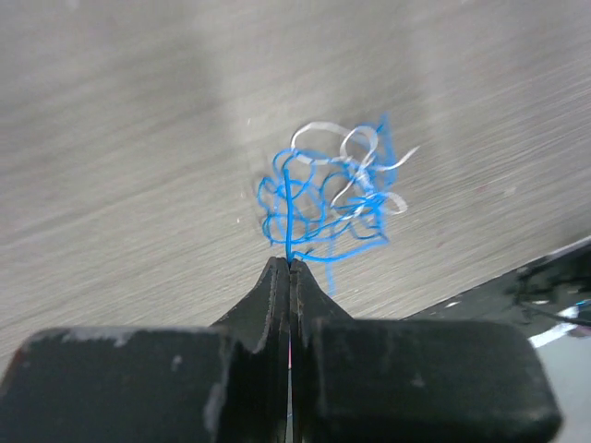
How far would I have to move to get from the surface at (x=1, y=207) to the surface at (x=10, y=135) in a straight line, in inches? 2 inches
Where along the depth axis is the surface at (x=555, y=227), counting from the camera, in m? 0.41 metres
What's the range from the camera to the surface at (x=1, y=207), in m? 0.28 metres
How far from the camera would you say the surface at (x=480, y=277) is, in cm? 41 centimetres
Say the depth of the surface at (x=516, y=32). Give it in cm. 33 centimetres
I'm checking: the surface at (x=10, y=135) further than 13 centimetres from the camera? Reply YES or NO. YES
